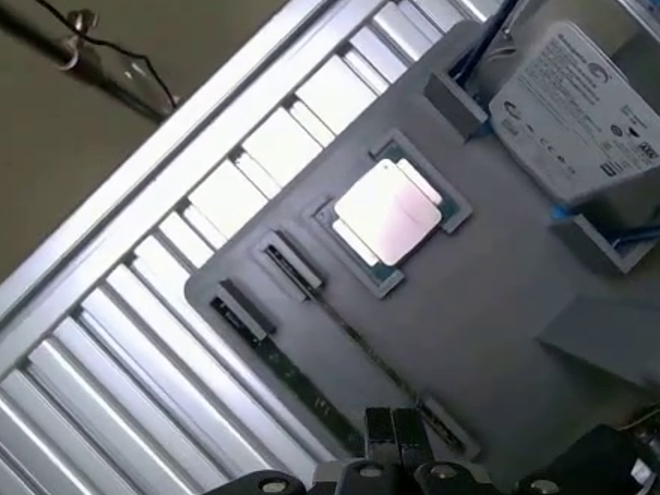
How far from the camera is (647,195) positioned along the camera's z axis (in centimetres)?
21.5

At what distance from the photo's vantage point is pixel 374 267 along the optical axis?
0.952 ft

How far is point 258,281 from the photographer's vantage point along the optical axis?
0.304 metres

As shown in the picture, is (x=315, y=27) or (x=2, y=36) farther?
(x=2, y=36)

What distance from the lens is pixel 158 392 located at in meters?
0.314

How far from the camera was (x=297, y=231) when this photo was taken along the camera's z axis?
0.302 m

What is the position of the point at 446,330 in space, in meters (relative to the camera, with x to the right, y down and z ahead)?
(0.059, 0.042, 0.297)

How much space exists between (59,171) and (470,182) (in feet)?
3.686

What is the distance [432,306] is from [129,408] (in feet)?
0.554

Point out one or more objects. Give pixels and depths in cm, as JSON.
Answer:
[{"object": "silver processor chip", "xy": [389, 212], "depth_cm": 28.6}, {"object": "hard drive", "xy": [599, 122], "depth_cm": 20.5}, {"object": "ram", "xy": [326, 357], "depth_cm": 30.0}]

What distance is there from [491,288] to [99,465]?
0.226 metres

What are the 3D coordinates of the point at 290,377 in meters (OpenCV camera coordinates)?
(-0.020, 0.066, 0.301)

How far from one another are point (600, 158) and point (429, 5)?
139 millimetres

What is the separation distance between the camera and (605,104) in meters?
0.195

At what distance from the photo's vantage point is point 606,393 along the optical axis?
29.1 cm

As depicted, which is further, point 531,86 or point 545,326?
point 545,326

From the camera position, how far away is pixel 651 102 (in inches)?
6.90
